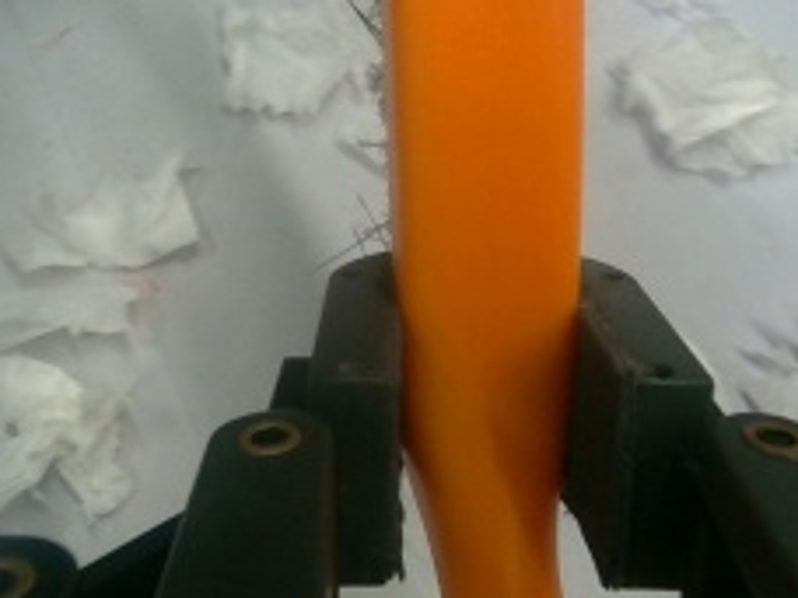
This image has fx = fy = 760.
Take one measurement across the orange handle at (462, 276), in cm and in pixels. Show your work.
Real size: about 2.1 cm
Endpoints: (397, 276), (575, 276)
Size in pixels = 575 - 397 = 178 px
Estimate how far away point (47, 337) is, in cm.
21.1
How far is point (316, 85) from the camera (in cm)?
25.9
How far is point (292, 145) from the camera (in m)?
0.247
